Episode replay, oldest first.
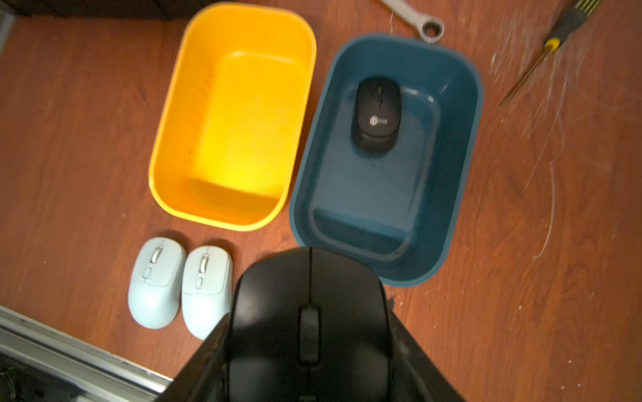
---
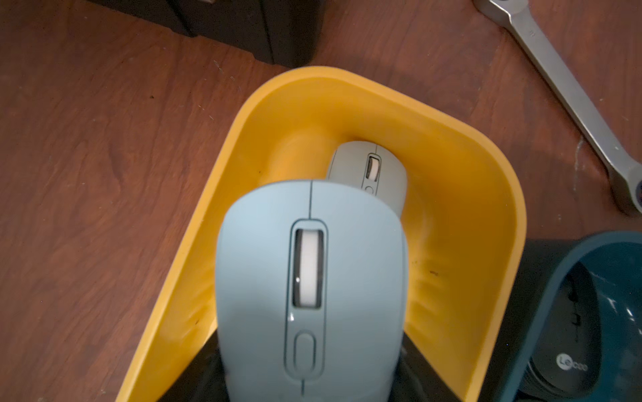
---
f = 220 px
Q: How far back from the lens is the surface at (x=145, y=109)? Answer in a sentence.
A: It's about 18.4 centimetres away.
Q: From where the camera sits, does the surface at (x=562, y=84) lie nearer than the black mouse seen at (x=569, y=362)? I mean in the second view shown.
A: no
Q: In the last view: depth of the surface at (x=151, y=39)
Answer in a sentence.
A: The camera is 18.7 centimetres from the surface at (x=151, y=39).
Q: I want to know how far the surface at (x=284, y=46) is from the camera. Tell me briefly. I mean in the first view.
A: 30.6 centimetres.
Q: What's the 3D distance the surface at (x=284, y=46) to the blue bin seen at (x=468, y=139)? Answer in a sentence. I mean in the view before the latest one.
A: They're about 25.3 centimetres apart.
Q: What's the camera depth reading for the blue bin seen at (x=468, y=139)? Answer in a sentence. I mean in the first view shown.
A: The depth is 23.2 centimetres.
